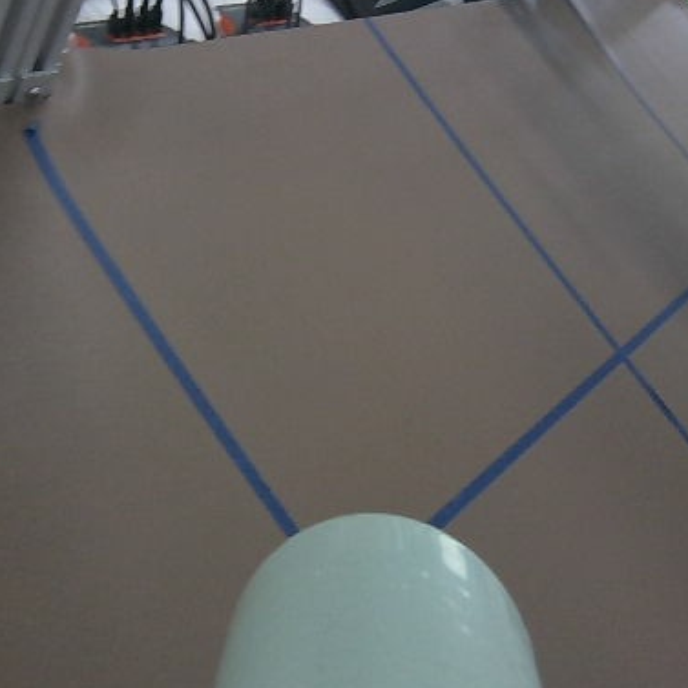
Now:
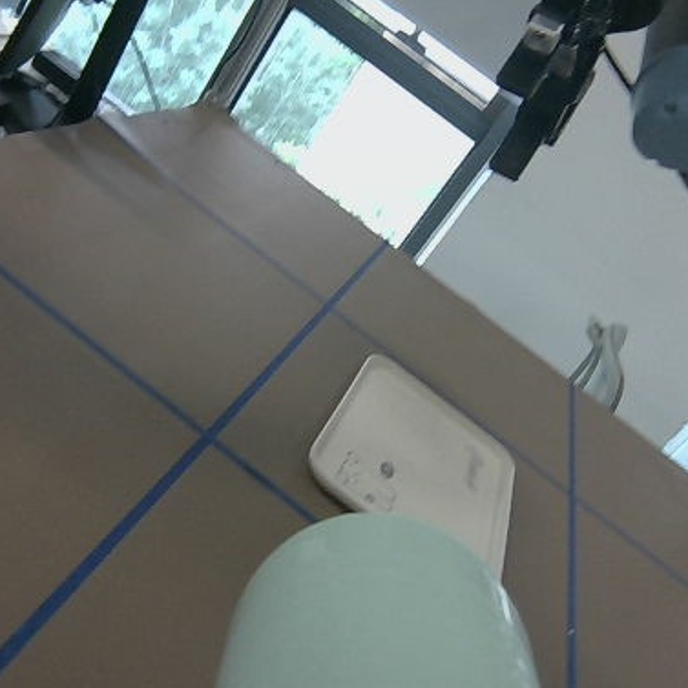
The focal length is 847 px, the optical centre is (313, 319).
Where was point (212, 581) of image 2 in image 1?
[610, 497]
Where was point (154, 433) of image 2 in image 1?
[575, 339]
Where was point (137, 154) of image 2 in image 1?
[588, 32]
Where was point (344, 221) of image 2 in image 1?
out of view
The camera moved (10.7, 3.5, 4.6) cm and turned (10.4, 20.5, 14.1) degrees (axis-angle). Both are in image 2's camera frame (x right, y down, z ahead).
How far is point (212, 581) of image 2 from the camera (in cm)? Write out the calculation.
Match in image 1: (610, 497)
Lens distortion: small
With the camera's turn undone = (610, 497) rotated by (-10.4, -20.5, -14.1) degrees = (356, 606)
Parallax in x = 356 - 212 = 144 px
Pixels from centre = 356 - 313 = 43 px
Depth = (focal length * move right - pixels from centre * move ahead) / parallax = (847 * 10.7 - 43 * 4.6) / 144 = (9062.9 - 197.8) / 144 = 8865.1 / 144 = 61.6 cm
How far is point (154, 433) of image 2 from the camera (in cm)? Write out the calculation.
Match in image 1: (575, 339)
Lens distortion: small
With the camera's turn undone = (575, 339) rotated by (-10.4, -20.5, -14.1) degrees = (284, 464)
Parallax in x = 284 - 154 = 130 px
Pixels from centre = 284 - 313 = -29 px
Depth = (focal length * move right - pixels from centre * move ahead) / parallax = (847 * 10.7 - (-29) * 4.6) / 130 = (9062.9 - (-133.4)) / 130 = 9196.3 / 130 = 70.7 cm
